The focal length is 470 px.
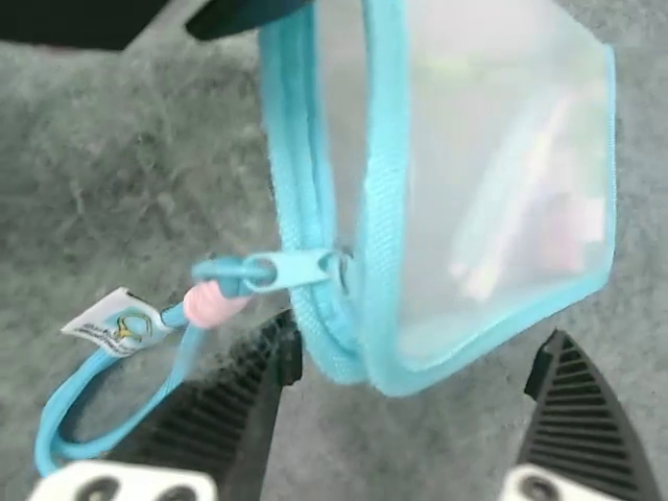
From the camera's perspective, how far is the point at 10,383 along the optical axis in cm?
17.5

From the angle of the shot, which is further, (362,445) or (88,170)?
(362,445)

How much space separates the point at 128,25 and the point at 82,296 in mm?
132

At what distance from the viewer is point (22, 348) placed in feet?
0.579

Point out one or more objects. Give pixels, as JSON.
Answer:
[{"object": "zip slider", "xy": [281, 271]}]

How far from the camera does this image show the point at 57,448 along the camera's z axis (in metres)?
0.176

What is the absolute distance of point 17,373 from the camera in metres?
0.175

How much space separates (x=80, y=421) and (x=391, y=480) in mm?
135

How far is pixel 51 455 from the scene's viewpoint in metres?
0.174

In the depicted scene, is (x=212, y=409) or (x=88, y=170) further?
(x=88, y=170)

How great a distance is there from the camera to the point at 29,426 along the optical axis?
0.176 metres

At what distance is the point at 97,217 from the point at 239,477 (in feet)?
0.456

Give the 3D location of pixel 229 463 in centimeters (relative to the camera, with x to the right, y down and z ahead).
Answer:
(-2.0, 3.8, 8.4)

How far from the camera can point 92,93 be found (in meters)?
0.187

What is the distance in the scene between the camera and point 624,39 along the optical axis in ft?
0.923

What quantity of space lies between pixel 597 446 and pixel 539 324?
172mm

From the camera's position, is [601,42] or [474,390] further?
[601,42]

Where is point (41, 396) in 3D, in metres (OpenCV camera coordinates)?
(-0.114, 0.055, 0.177)
